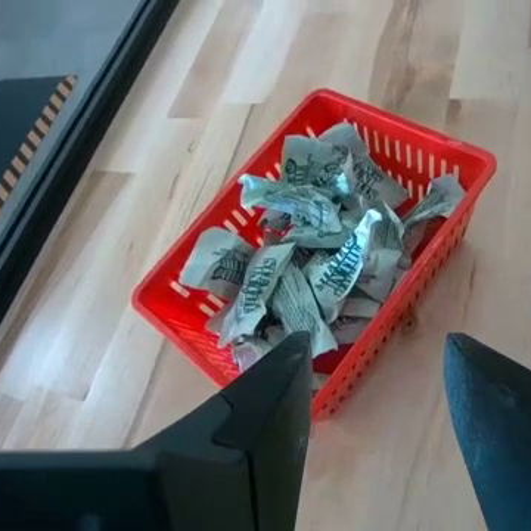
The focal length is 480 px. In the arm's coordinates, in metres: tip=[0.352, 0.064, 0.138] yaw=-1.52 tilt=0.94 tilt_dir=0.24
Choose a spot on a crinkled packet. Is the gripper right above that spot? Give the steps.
Crinkled packet: pixel (221, 252)
Where the gripper would land: (428, 461)
Offset right in the image ≈ -0.087 m
Offset up in the image ≈ 0.092 m
Image right, in the arm's axes = (cos(yaw), sin(yaw)) = (cos(-1.52), sin(-1.52)) = (0.051, -0.999)
Image up, in the arm's axes = (-sin(yaw), cos(yaw)) = (0.999, 0.051)
Move = offset right * image right + offset up * image up = -0.087 * (0.051, -0.999) + 0.092 * (0.999, 0.051) = (0.087, 0.092) m
New position = tip + move = (0.352, 0.064) + (0.087, 0.092) = (0.439, 0.156) m
Distance to move = sqrt(0.087^2 + 0.092^2) = 0.127 m
Lined up (within 0.02 m)? 0.127 >= 0.02, so no
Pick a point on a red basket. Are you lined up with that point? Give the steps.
Red basket: pixel (418, 154)
Where the gripper would land: (428, 461)
Offset right in the image ≈ 0.013 m (measured in the arm's xy plane; from this camera angle, the point appears left of the landing spot)
Offset up in the image ≈ 0.135 m
Image right, in the arm's axes = (cos(yaw), sin(yaw)) = (cos(-1.52), sin(-1.52)) = (0.051, -0.999)
Image up, in the arm's axes = (-sin(yaw), cos(yaw)) = (0.999, 0.051)
Move = offset right * image right + offset up * image up = 0.013 * (0.051, -0.999) + 0.135 * (0.999, 0.051) = (0.136, -0.006) m
New position = tip + move = (0.352, 0.064) + (0.136, -0.006) = (0.488, 0.058) m
Distance to move = sqrt(0.136^2 + (-0.006)^2) = 0.136 m
Lined up (within 0.02 m)? 0.136 >= 0.02, so no
